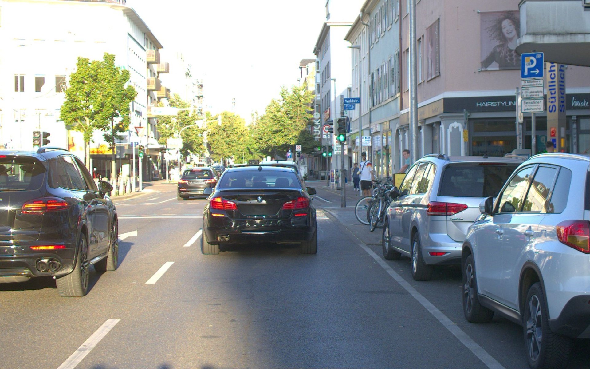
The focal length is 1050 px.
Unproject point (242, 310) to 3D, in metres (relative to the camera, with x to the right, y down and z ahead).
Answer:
(-0.53, 1.35, 11.06)

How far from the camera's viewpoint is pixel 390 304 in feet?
37.3

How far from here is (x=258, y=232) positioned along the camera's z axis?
1622cm

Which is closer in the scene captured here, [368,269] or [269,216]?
[368,269]

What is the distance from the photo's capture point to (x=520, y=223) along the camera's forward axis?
338 inches

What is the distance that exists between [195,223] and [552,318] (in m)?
19.7

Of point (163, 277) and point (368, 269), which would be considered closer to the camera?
point (163, 277)

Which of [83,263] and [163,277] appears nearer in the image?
[83,263]

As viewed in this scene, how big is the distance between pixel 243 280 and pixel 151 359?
5477 millimetres

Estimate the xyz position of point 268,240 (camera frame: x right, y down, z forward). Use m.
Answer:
(-0.38, 0.93, 16.32)

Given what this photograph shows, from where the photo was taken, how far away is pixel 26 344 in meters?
8.87

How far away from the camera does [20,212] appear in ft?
35.1

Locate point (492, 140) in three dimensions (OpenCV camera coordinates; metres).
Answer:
(8.25, -1.64, 43.55)

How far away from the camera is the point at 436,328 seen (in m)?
9.88

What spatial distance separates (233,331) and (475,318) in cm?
229

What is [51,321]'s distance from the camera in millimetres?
10091

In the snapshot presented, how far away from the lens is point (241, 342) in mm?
9019

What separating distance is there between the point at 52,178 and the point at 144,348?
3167 millimetres

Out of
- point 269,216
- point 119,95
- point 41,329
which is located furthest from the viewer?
point 119,95

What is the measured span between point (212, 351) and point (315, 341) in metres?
0.96

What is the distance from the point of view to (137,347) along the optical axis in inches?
345

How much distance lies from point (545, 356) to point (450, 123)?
3402 cm

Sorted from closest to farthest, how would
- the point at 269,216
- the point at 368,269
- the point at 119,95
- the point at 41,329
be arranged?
the point at 41,329
the point at 368,269
the point at 269,216
the point at 119,95
